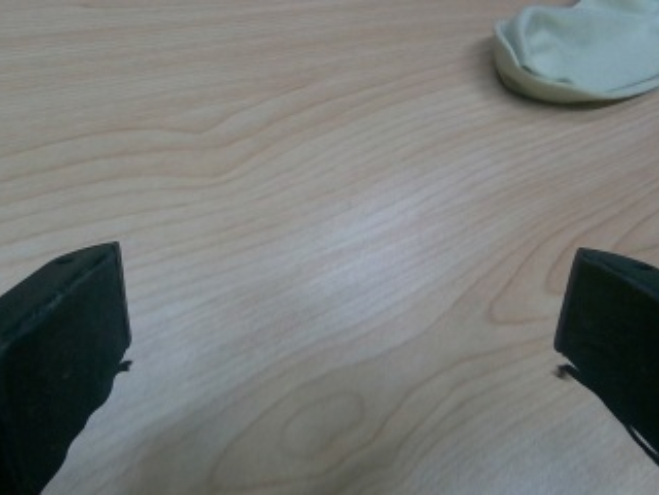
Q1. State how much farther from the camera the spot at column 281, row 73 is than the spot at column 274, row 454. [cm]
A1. around 10.0 cm

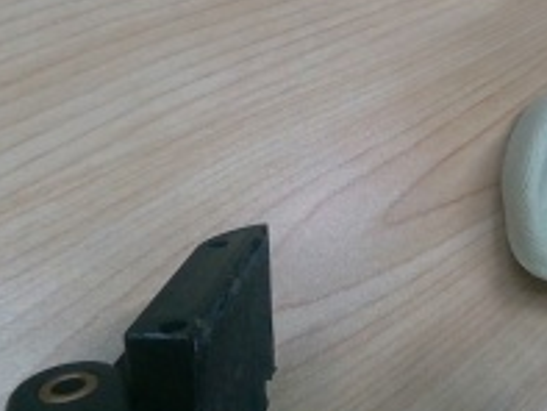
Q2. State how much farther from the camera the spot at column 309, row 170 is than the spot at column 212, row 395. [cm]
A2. around 7.3 cm

